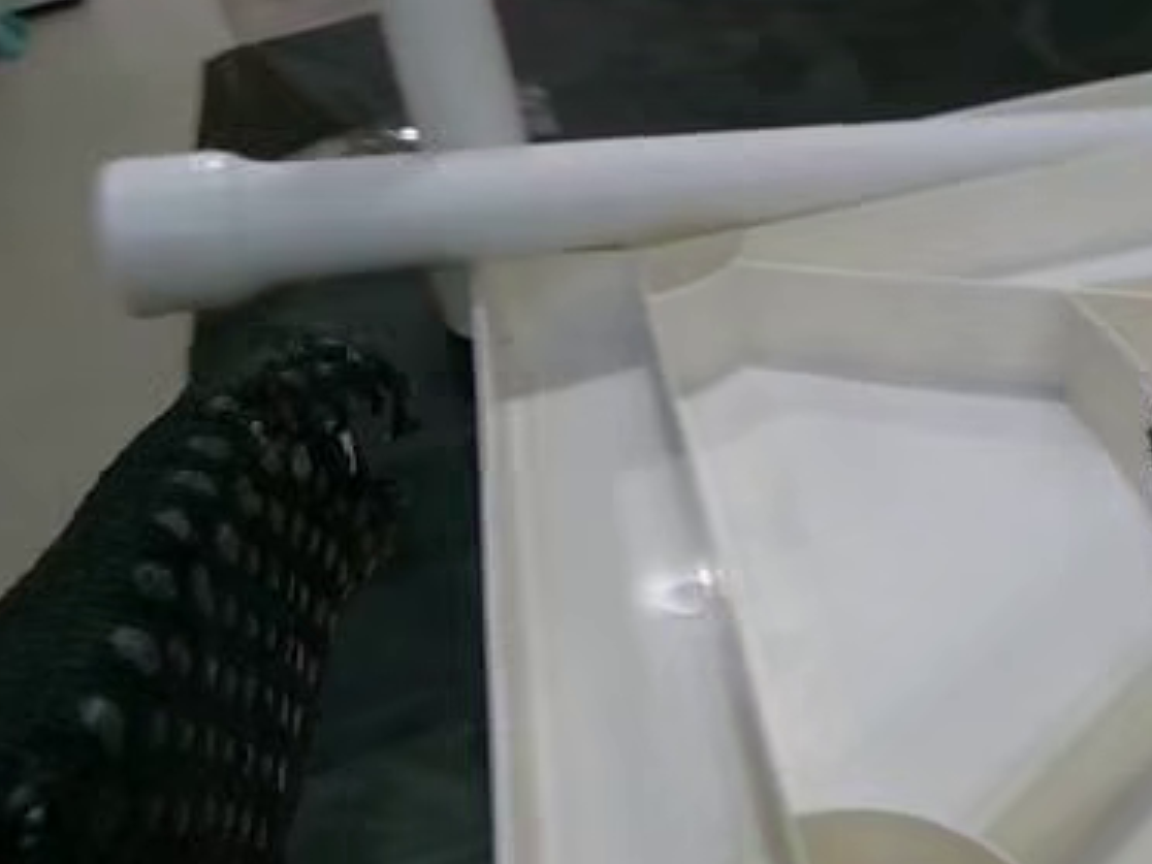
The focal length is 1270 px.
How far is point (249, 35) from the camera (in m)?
1.190
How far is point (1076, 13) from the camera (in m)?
0.604
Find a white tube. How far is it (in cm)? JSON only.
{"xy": [205, 227], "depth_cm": 36.4}
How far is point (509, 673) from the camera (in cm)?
25.5
